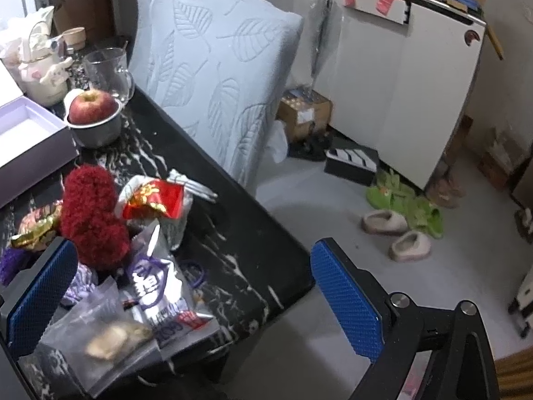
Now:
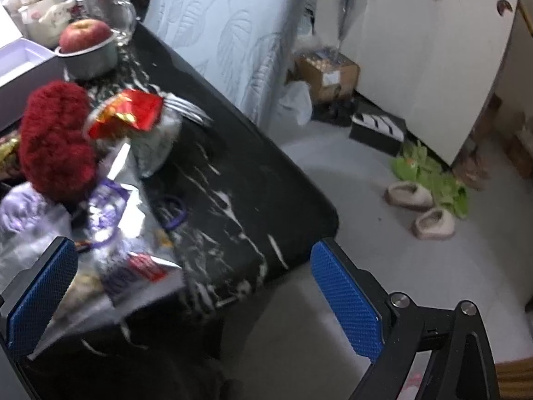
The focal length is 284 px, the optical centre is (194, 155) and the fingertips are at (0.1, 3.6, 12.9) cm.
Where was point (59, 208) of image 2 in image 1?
[108, 279]
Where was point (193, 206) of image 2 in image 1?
[209, 268]
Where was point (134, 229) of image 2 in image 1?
[176, 293]
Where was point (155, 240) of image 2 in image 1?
[193, 299]
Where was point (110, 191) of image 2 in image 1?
[150, 265]
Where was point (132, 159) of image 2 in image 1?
[162, 237]
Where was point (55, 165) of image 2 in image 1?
[100, 244]
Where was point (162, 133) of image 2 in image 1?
[182, 212]
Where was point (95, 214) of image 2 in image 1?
[139, 282]
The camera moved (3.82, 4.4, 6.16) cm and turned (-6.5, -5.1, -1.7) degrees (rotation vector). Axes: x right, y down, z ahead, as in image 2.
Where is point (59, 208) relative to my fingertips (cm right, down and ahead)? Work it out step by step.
Same point in image 1: (108, 279)
Lens distortion: noticeable, but triangulation still works here
Without the rotation = (108, 279) rotated by (6.5, 5.1, 1.7) degrees = (135, 238)
Disparity in x = 135 - 59 = 76 px
Pixels from centre = 135 - 194 = -59 px
Depth = (focal length * move right - pixels from centre * move ahead) / disparity = (284 * 3.82 - (-59) * 6.16) / 76 = (1084.88 - (-363.44)) / 76 = 1448.32 / 76 = 19.1 cm
Right of the camera: about -10.0 cm
Down from the camera: about 3.9 cm
From the fingertips = (right, down, depth) - fingertips = (-10.0, 3.9, 19.1) - (0.1, 3.6, 12.9) = (-10.1, 0.3, 6.2) cm
Between the fingers? no
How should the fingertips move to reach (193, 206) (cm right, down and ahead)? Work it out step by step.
Same point in image 1: (209, 268)
Lens distortion: small
Without the rotation = (209, 268) rotated by (6.5, 5.1, 1.7) degrees = (231, 234)
Disparity in x = 231 - 193 = 38 px
Pixels from centre = 231 - 194 = 37 px
Depth = (focal length * move right - pixels from centre * move ahead) / disparity = (284 * 3.82 - 37 * 6.16) / 38 = (1084.88 - 227.92) / 38 = 856.96 / 38 = 22.6 cm
Right of the camera = (x - centre x) * depth / focal length = (193 - 194) * 22.6 / 284 = -0.1 cm
Down from the camera = (y - centre y) * depth / focal length = (206 - 155) * 22.6 / 284 = 4.1 cm
From the fingertips = (right, down, depth) - fingertips = (-0.1, 4.1, 22.6) - (0.1, 3.6, 12.9) = (-0.2, 0.5, 9.7) cm
Between the fingers? no
